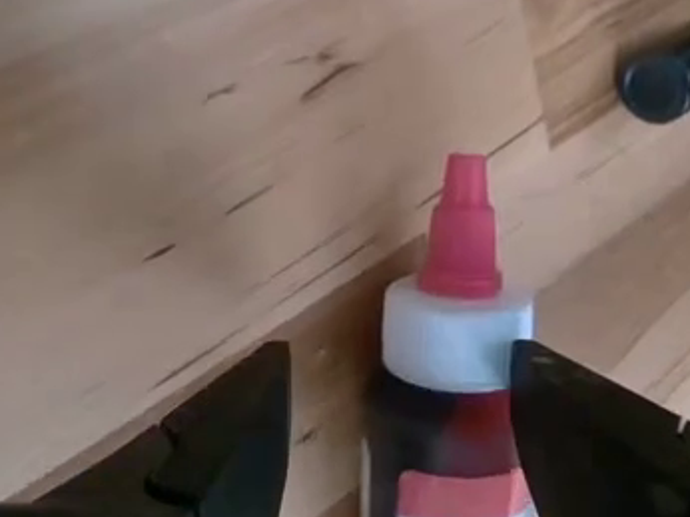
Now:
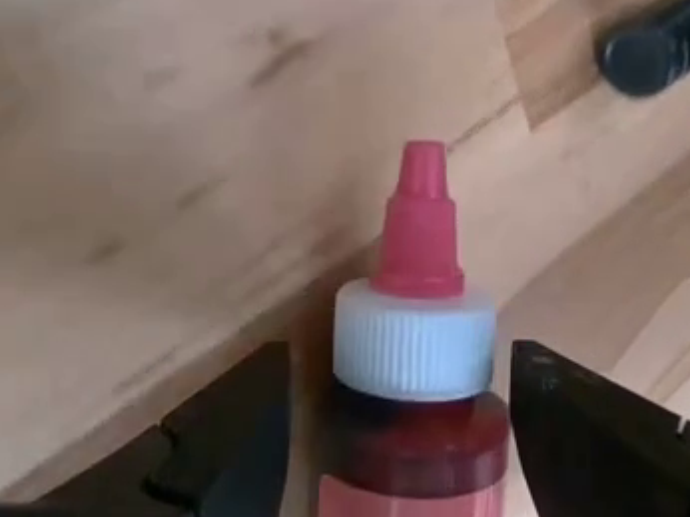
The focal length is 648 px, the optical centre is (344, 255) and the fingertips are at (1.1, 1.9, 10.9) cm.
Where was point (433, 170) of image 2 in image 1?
[476, 180]
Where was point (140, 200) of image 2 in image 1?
[198, 203]
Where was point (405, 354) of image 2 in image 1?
[448, 348]
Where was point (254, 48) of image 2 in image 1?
[304, 68]
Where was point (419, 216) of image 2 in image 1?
[463, 221]
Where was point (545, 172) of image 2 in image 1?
[562, 188]
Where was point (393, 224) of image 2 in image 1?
[439, 228]
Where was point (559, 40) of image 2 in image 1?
[583, 65]
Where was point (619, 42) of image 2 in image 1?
[638, 69]
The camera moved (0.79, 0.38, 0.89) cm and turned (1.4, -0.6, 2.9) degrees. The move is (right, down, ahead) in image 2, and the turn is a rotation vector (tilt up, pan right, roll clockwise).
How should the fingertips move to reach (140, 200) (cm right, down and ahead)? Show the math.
Same point in image 1: (198, 203)
Lens distortion: small
With the camera's turn undone = (198, 203) rotated by (-1.4, 0.6, -2.9) degrees = (203, 226)
Disparity in x = 203 - 140 = 63 px
Pixels from centre = 203 - 344 = -141 px
Depth = (focal length * move right - pixels from centre * move ahead) / disparity = (648 * 0.79 - (-141) * 0.89) / 63 = (511.92 - (-125.49)) / 63 = 637.41 / 63 = 10.1 cm
Right of the camera = (x - centre x) * depth / focal length = (140 - 344) * 10.1 / 648 = -3.2 cm
Down from the camera = (y - centre y) * depth / focal length = (200 - 255) * 10.1 / 648 = -0.9 cm
From the fingertips = (right, down, depth) - fingertips = (-3.2, -0.9, 10.1) - (1.1, 1.9, 10.9) = (-4.3, -2.8, -0.8) cm
Would closing now pinch that exact spot? no
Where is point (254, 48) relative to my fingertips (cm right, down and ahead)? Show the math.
Same point in image 1: (304, 68)
Lens distortion: small
With the camera's turn undone = (304, 68) rotated by (-1.4, 0.6, -2.9) degrees = (302, 87)
Disparity in x = 302 - 254 = 48 px
Pixels from centre = 302 - 344 = -42 px
Depth = (focal length * move right - pixels from centre * move ahead) / disparity = (648 * 0.79 - (-42) * 0.89) / 48 = (511.92 - (-37.38)) / 48 = 549.3 / 48 = 11.4 cm
Right of the camera = (x - centre x) * depth / focal length = (254 - 344) * 11.4 / 648 = -1.6 cm
Down from the camera = (y - centre y) * depth / focal length = (48 - 255) * 11.4 / 648 = -3.6 cm
From the fingertips = (right, down, depth) - fingertips = (-1.6, -3.6, 11.4) - (1.1, 1.9, 10.9) = (-2.7, -5.5, 0.5) cm
Would closing now pinch that exact spot? no
